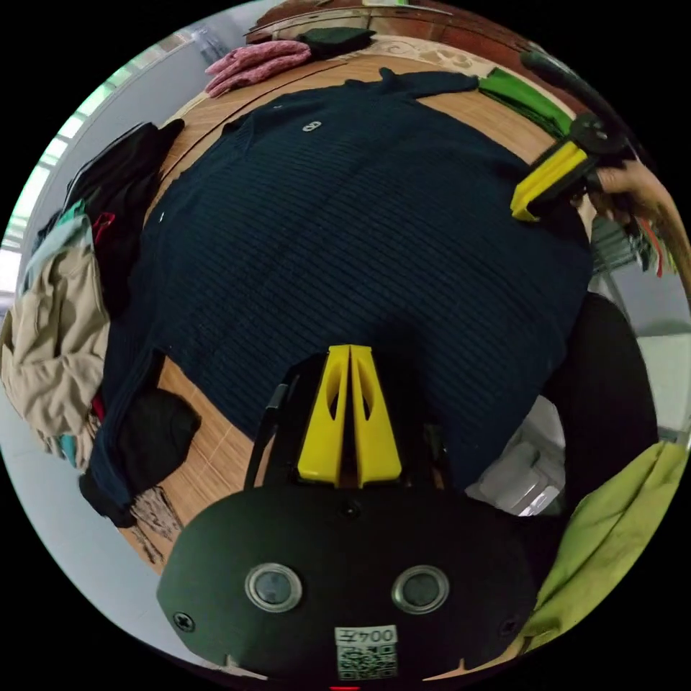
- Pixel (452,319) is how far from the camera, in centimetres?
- Approximately 19.6 centimetres
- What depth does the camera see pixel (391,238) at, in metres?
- Approximately 0.204 metres
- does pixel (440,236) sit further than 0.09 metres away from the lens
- Yes
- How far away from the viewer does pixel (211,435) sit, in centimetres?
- Approximately 24.7 centimetres
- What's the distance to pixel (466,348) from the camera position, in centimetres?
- Approximately 19.4 centimetres
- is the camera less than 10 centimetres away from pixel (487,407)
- No
